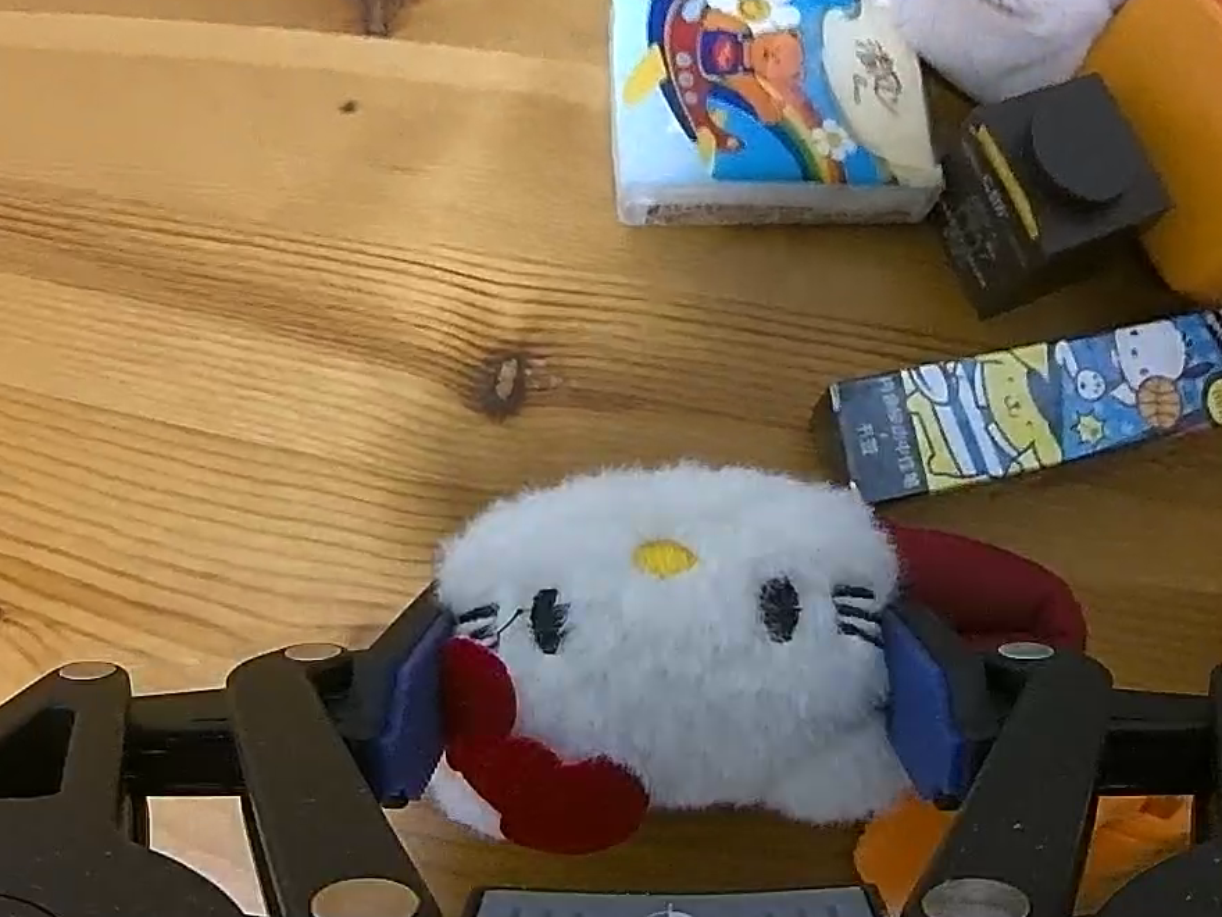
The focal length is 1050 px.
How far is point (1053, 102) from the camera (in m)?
0.189
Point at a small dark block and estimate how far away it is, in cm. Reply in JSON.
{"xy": [1058, 188], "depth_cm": 18.4}
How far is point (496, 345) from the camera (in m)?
0.212
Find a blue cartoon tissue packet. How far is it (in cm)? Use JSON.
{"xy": [764, 106], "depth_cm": 20.8}
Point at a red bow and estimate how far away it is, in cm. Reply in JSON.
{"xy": [556, 792], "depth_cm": 12.2}
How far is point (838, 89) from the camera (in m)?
0.209
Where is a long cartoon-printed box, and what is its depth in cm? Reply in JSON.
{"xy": [1133, 399], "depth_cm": 19.2}
